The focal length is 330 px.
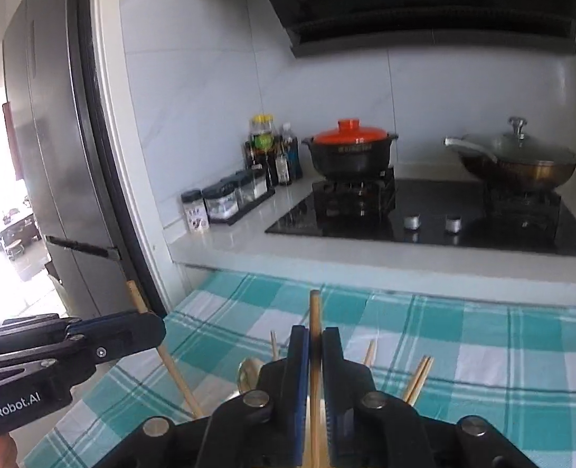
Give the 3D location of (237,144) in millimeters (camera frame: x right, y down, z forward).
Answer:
(-172, -297, 1052)

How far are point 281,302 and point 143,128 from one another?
1.738 ft

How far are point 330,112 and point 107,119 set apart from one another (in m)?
0.720

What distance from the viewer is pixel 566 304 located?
398 mm

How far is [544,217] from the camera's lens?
56.1 cm

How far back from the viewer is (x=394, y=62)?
2.912 ft

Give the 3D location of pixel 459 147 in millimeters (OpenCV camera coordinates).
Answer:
(262, -138, 440)

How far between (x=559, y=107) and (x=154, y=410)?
1.246 m

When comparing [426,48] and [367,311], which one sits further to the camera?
[426,48]

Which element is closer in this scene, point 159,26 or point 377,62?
point 159,26

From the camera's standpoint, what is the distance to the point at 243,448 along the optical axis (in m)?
0.061

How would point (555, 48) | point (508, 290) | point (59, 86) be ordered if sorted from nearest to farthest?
1. point (508, 290)
2. point (555, 48)
3. point (59, 86)

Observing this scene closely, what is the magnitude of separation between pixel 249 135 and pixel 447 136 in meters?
0.668

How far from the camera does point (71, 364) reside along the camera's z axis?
0.107 metres

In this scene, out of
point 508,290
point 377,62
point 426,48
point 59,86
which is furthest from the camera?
point 377,62

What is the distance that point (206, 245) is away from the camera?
0.766 m

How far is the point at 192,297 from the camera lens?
2.199 ft

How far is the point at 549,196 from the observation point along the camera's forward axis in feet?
1.825

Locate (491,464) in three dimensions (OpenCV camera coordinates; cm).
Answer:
(4.4, 5.1, 4.7)

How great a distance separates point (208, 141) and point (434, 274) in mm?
729

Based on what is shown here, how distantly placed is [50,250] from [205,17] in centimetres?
125.0

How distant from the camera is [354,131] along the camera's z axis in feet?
2.508

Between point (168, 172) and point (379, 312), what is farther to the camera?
point (168, 172)
